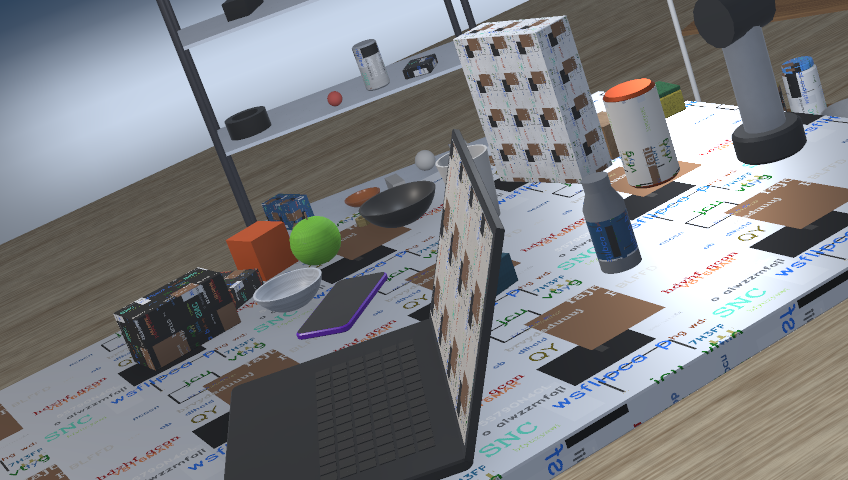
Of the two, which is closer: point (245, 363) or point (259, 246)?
point (245, 363)

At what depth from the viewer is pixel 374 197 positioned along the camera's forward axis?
2092 millimetres

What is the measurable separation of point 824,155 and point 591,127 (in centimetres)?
31.9

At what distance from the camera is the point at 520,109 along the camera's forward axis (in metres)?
1.976

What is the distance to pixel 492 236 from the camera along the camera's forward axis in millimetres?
1290

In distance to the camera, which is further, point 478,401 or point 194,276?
point 194,276

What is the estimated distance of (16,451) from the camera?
5.741 feet

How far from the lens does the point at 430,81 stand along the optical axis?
639.9cm

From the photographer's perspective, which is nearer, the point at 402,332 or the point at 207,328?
the point at 402,332

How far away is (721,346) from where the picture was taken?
1.411 meters

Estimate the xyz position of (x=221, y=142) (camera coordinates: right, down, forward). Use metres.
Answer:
(-0.530, -0.255, 3.966)

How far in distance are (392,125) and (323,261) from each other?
13.042 ft

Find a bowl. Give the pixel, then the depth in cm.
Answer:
[289, 290], 192.2 cm

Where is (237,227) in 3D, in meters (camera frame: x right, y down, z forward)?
(-0.657, -0.044, 5.341)

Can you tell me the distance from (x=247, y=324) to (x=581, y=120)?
1.635 feet

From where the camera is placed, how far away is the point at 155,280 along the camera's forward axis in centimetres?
508.3

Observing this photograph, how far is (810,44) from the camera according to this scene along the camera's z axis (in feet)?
16.691

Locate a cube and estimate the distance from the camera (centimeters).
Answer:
(262,248), 201.0 centimeters

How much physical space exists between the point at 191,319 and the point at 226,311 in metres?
0.048
